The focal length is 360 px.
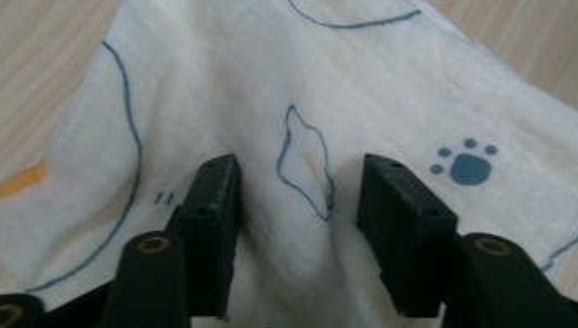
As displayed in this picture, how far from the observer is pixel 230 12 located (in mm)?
107

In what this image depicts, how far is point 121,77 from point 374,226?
8.5 cm

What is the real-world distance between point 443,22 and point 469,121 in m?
0.041

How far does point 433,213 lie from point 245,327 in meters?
0.054

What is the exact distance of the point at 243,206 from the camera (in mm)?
96

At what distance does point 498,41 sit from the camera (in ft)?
0.445

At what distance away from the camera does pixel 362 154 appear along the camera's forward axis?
10.1 centimetres

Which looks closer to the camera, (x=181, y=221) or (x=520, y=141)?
(x=181, y=221)

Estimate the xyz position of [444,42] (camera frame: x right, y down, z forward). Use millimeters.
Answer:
(53, -42, 128)

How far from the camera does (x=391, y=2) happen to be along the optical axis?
0.128 meters

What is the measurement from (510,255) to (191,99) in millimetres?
85

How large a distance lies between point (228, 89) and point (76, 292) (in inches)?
2.67

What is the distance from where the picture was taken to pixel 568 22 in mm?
139

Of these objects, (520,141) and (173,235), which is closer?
(173,235)

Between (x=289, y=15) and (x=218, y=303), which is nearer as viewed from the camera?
(x=218, y=303)

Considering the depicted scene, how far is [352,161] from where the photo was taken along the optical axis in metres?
0.100

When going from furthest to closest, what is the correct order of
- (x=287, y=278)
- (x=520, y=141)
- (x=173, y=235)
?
(x=520, y=141)
(x=287, y=278)
(x=173, y=235)

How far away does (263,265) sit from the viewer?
0.304ft

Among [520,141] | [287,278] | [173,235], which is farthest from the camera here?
[520,141]

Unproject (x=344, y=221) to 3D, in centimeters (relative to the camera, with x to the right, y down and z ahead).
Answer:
(1.4, 1.5, 9.8)

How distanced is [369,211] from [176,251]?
0.049m

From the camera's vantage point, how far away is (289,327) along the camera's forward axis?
91 millimetres

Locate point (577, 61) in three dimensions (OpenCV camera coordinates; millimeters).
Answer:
(103, -37, 135)
